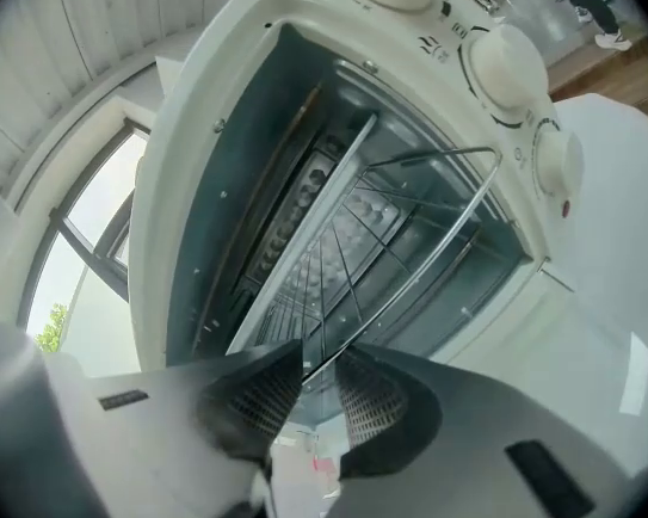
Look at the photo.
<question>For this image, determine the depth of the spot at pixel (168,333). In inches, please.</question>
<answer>4.7 in</answer>
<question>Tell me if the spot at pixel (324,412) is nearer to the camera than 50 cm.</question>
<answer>yes</answer>
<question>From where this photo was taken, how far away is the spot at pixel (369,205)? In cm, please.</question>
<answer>31.7 cm</answer>
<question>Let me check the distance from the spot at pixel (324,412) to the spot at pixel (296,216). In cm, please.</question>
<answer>31.4 cm</answer>
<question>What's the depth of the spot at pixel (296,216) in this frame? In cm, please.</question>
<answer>31.2 cm</answer>
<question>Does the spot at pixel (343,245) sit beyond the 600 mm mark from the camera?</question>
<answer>no</answer>
